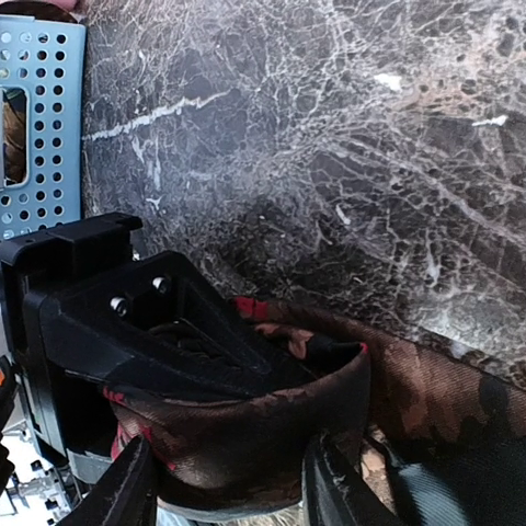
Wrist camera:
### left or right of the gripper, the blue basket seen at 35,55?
left

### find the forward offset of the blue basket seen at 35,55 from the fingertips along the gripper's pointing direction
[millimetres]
221 mm

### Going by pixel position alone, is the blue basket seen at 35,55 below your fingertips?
no

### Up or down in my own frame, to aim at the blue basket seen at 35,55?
up

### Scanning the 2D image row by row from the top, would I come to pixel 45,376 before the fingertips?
yes

